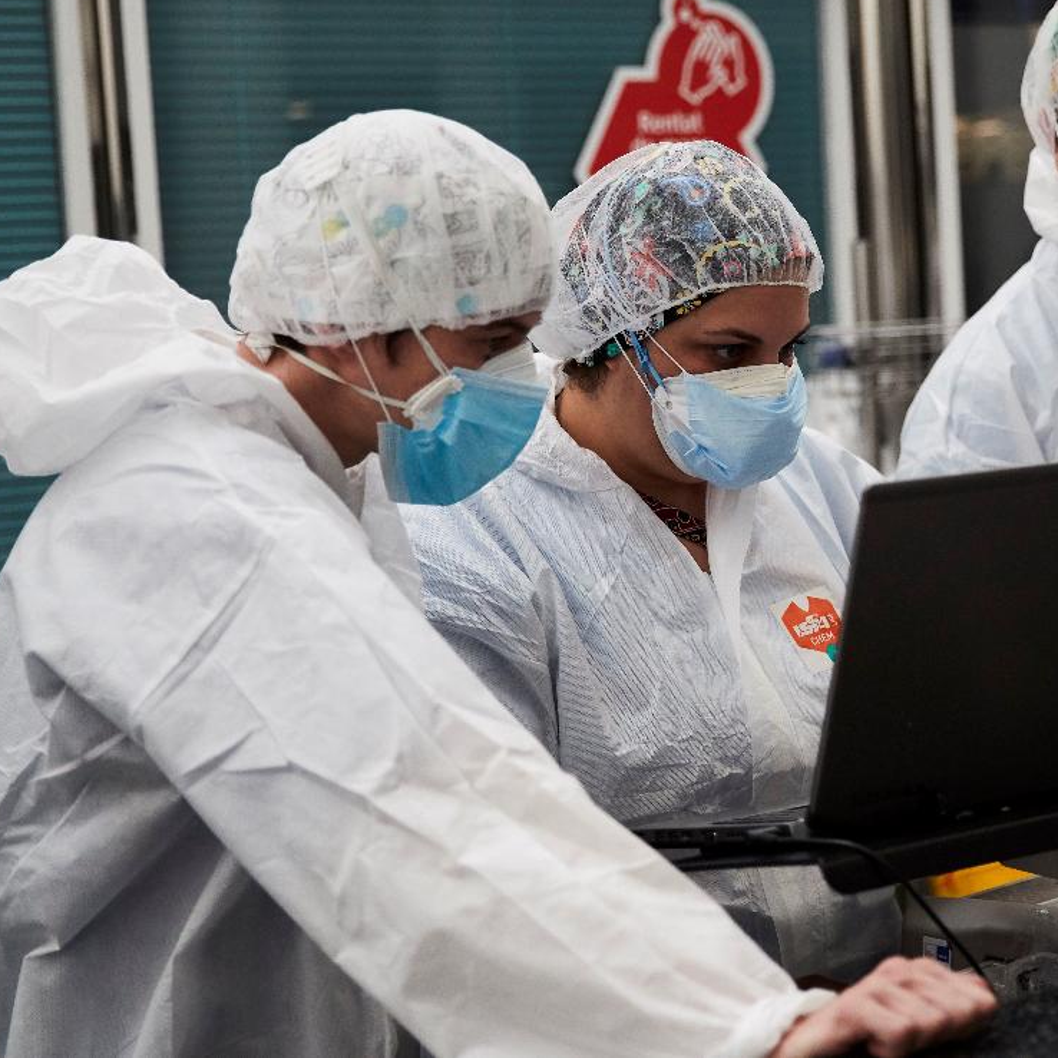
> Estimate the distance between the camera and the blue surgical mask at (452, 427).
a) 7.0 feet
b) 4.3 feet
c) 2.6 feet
a)
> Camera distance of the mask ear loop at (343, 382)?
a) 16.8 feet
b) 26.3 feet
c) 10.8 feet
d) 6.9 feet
d)
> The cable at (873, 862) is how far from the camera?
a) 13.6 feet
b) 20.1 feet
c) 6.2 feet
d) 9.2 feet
c)
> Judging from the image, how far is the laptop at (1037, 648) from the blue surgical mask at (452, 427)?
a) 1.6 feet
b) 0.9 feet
a)
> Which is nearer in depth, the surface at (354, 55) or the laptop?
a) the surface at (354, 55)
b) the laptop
b)
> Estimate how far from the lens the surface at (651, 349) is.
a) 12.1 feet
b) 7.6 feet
b)
